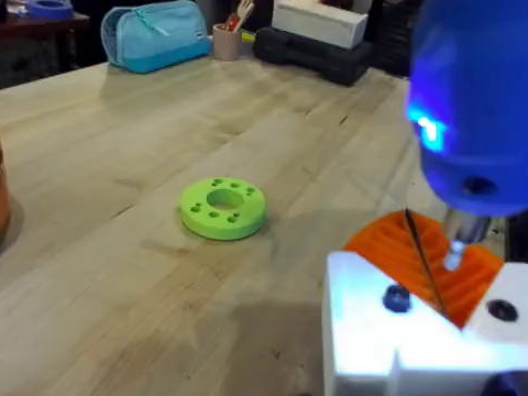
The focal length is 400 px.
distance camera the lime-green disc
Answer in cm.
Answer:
Depth: 43.5cm.
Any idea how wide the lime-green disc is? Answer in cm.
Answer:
About 8.4cm across.
